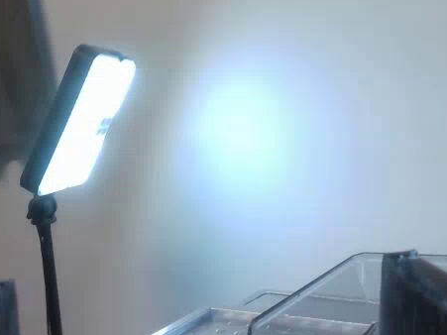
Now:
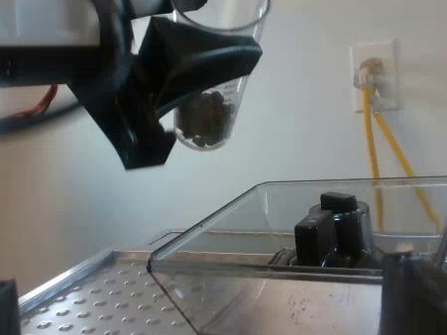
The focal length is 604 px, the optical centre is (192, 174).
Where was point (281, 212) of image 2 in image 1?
[378, 284]
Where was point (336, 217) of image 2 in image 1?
hidden
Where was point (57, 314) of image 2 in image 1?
out of view
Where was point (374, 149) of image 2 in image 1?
out of view
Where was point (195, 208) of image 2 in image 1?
[288, 264]
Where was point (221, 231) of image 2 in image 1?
[317, 301]
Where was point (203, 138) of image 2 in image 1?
moved
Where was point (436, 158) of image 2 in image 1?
out of view
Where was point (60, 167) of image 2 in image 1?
[157, 216]
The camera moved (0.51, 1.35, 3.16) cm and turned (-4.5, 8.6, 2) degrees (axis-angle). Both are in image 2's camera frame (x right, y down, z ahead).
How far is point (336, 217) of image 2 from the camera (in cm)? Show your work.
Same point in image 1: hidden, so can't triangulate
Depth by eye ≈ 39.6 cm
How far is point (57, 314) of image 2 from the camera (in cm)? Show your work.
Same point in image 1: out of view, so can't triangulate
Depth by eye ≈ 41.7 cm
